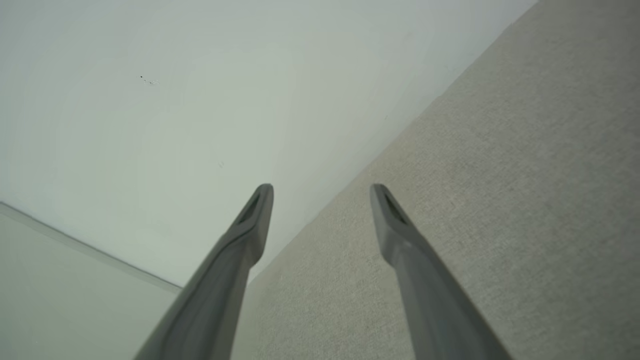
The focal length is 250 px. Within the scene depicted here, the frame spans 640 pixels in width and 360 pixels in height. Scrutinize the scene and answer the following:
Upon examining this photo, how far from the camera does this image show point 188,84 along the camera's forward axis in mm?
602

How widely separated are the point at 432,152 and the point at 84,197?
1081mm

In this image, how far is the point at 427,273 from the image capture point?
68 mm

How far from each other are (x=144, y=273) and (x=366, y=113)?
106.3 cm

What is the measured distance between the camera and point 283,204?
76.1 cm

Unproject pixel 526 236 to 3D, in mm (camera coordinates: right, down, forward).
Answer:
(154, 44, 175)

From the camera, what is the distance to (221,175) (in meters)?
0.726

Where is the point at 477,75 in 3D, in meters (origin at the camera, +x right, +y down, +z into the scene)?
(0.230, -0.147, 0.348)

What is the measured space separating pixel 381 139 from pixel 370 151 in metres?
0.043

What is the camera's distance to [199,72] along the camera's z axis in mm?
585

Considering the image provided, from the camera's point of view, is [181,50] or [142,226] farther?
[142,226]

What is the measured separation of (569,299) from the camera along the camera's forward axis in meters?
0.138

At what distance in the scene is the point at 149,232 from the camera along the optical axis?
86.7 centimetres

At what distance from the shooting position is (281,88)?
591 mm

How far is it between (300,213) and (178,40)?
1.810 ft

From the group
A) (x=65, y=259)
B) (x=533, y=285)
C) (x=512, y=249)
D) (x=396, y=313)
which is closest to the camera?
(x=533, y=285)

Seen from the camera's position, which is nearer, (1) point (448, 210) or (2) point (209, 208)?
(1) point (448, 210)

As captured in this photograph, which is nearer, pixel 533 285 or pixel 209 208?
pixel 533 285

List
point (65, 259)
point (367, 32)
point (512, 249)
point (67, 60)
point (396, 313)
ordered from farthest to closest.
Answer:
point (65, 259)
point (67, 60)
point (367, 32)
point (396, 313)
point (512, 249)

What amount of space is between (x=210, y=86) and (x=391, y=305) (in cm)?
60.8

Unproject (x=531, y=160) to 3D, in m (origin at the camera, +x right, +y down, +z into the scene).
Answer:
(0.183, -0.014, 0.204)

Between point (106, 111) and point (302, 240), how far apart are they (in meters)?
0.646

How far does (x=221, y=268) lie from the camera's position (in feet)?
0.232
